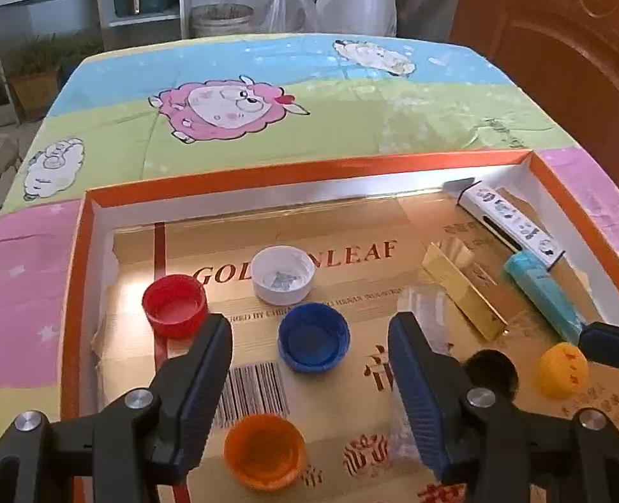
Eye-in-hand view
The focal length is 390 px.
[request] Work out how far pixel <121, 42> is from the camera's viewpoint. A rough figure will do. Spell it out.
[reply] one hundred twenty-eight centimetres
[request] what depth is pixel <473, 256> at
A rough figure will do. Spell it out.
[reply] twenty-one centimetres
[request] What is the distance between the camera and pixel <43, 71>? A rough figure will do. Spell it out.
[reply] one hundred twenty-one centimetres
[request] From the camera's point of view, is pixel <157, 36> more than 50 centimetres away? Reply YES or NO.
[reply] YES
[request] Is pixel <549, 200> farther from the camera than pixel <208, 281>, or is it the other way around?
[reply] pixel <549, 200>
